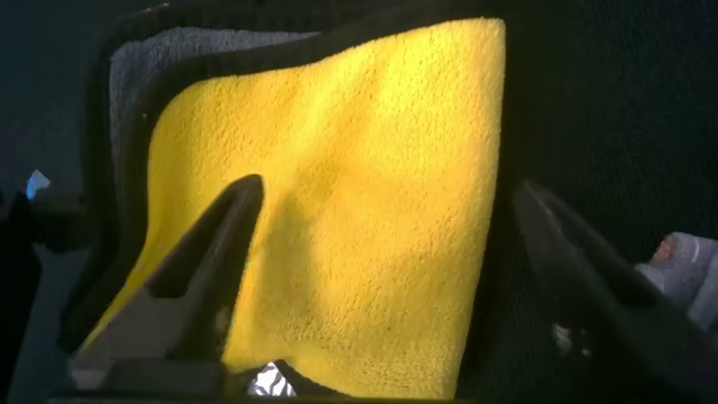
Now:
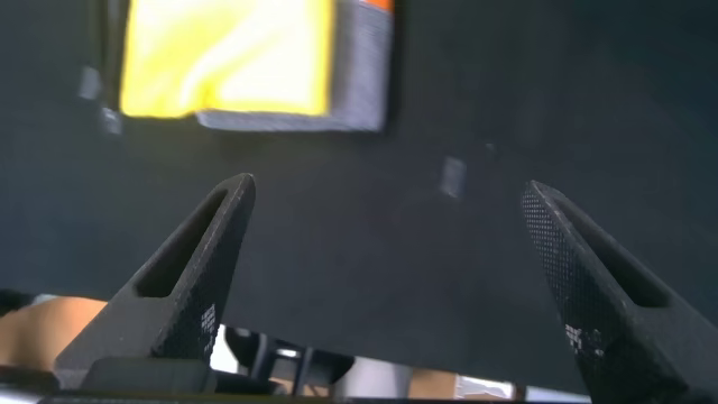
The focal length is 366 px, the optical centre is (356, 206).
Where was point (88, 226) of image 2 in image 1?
out of view
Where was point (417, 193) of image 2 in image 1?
out of view
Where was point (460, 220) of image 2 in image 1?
out of view
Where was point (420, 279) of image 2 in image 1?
out of view
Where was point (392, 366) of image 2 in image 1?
out of view
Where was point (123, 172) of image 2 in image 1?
out of view
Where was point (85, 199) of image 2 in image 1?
out of view
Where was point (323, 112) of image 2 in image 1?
out of view
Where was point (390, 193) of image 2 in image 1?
out of view
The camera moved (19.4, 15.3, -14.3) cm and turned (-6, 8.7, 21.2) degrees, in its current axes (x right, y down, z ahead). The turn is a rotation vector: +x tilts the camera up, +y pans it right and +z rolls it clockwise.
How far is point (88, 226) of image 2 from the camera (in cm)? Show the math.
Same point in image 1: out of view, so can't triangulate
Estimated depth ~ 33.7 cm
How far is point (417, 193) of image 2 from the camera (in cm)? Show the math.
Same point in image 1: out of view, so can't triangulate
Estimated depth ~ 28.7 cm
